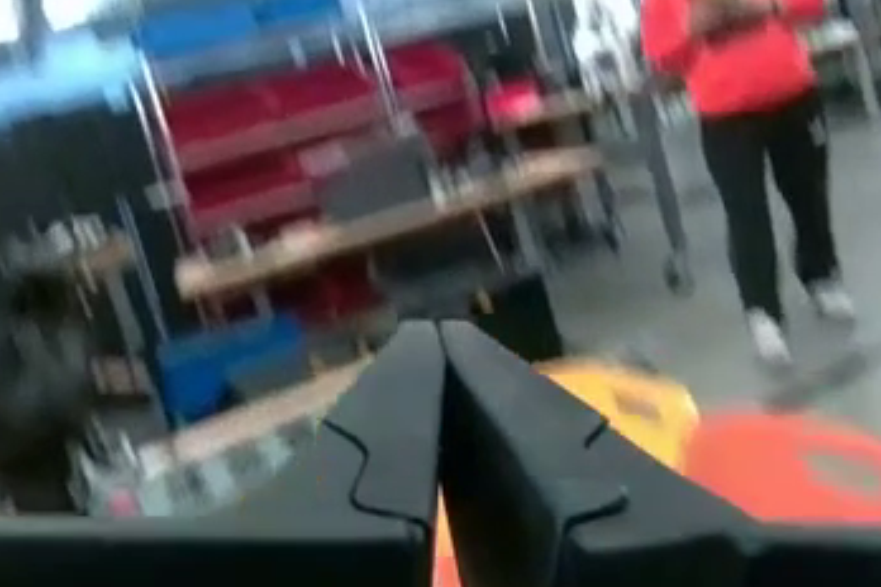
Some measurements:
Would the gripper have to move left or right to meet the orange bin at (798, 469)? Right, I think.
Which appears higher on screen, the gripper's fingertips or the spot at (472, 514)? The gripper's fingertips are higher in the image.
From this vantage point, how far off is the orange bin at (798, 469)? Somewhere near 15.6 in.
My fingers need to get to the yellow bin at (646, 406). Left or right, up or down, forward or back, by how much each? 6.3 in right, 9.0 in down and 12.7 in forward to reach the yellow bin at (646, 406).
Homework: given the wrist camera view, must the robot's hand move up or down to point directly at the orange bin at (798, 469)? Down from the camera's view.
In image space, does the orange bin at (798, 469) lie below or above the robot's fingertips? In the image, the orange bin at (798, 469) is below the robot's fingertips.
